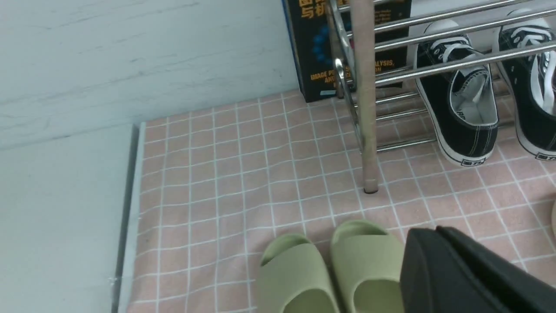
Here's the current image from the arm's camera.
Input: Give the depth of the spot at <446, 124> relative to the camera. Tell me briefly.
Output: 55.8 centimetres.
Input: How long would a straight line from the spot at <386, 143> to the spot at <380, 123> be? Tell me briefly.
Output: Around 4.7 centimetres, point to point.
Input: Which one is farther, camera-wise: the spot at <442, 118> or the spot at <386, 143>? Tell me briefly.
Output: The more distant is the spot at <386, 143>.
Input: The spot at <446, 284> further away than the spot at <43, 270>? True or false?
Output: false
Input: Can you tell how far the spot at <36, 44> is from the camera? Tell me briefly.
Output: Depth: 70.8 centimetres.
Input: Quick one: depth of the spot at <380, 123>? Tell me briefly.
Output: The spot at <380, 123> sits about 72.7 centimetres away.
